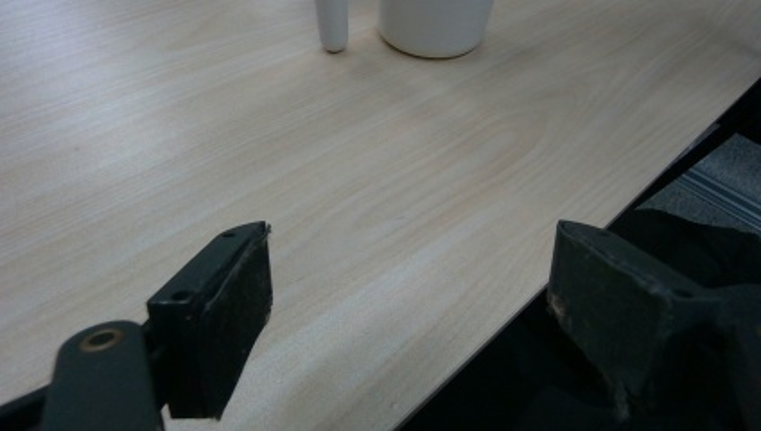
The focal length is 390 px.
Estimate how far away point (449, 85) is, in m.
0.225
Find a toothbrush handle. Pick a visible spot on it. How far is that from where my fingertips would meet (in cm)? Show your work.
Where the fingertips would meet: at (413, 241), depth ~ 11.4 cm
Toothbrush handle: at (334, 36), depth ~ 23.1 cm
Ahead = object depth - fingertip depth = 23.1 - 11.4 = 11.7 cm
Right of the fingertips ~ -3.7 cm
Down from the fingertips ~ -11.4 cm
Total distance = sqrt(ahead**2 + right**2 + down**2) = sqrt(11.7**2 + (-3.7)**2 + (-11.4)**2) = 16.7 cm
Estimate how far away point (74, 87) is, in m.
0.210
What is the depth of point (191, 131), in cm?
19.3
